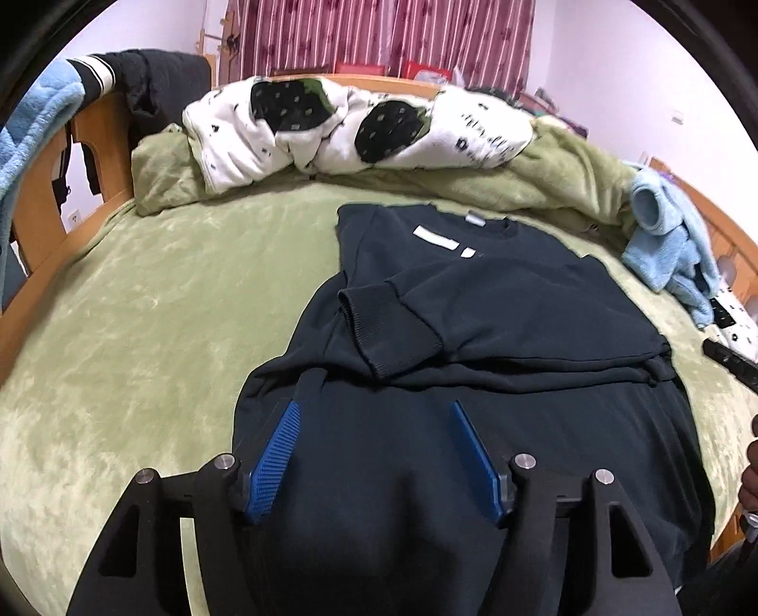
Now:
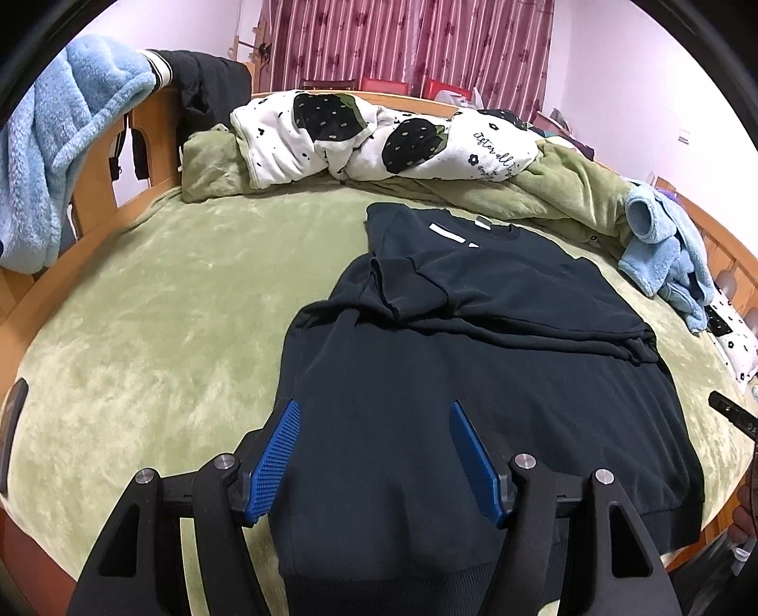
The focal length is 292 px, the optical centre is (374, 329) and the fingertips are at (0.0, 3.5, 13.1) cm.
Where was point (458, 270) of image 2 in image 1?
[452, 294]
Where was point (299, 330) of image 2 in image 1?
[252, 400]
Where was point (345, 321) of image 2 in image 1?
[309, 382]
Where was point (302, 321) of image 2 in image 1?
[255, 388]
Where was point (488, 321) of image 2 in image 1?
[492, 363]
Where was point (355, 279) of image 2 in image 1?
[322, 317]
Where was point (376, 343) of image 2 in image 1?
[353, 406]
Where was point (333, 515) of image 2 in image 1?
out of view
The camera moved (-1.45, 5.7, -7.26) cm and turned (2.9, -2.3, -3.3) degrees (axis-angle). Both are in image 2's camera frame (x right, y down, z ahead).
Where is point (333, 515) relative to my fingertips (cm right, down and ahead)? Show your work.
In image 1: out of view, so can't triangulate
Estimated depth ≈ 15.0 cm
Right of the camera ≈ -2.5 cm
Down from the camera ≈ 11.3 cm
From the fingertips = (right, down, depth) - fingertips = (-2.5, 11.3, 15.0) - (0.0, 3.5, 13.1) = (-2.5, 7.8, 1.9) cm
Is that point where the fingertips would close? no
